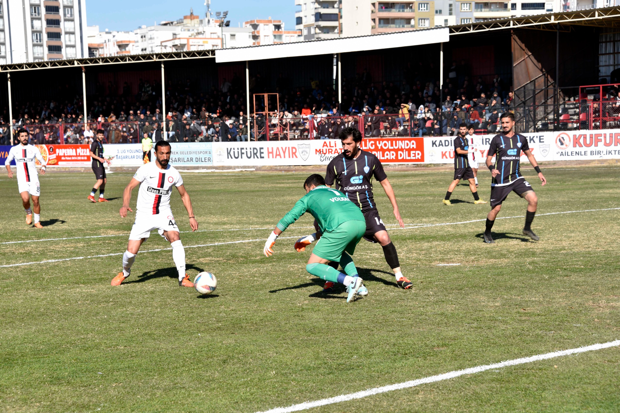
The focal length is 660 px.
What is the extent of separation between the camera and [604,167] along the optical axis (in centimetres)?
2738

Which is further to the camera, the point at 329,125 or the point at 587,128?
the point at 329,125

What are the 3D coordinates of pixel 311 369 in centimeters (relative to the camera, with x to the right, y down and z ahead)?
(1, 132, 529)

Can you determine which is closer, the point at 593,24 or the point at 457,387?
the point at 457,387

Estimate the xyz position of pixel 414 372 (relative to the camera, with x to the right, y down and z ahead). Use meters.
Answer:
(0.82, 1.31, 5.14)

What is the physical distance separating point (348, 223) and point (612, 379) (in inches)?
125

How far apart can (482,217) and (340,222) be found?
854 cm

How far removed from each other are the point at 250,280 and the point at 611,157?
24.1m

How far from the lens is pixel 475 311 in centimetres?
694

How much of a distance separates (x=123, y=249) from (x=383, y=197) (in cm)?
1031

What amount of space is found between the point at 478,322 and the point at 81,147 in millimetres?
37242

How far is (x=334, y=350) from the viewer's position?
575 cm

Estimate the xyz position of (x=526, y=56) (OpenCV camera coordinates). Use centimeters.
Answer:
(1151, -796, 3484)

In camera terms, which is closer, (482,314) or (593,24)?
(482,314)

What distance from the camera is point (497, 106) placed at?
31.8m

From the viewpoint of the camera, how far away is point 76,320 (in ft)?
22.9

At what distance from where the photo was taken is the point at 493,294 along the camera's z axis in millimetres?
7652

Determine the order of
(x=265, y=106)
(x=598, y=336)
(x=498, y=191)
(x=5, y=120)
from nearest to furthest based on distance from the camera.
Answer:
(x=598, y=336) < (x=498, y=191) < (x=265, y=106) < (x=5, y=120)

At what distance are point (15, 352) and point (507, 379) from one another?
4.24m

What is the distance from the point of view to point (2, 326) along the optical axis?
681cm

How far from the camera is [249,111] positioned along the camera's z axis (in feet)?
129

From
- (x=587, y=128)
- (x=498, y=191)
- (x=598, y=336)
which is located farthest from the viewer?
(x=587, y=128)

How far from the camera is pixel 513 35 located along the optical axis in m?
34.1
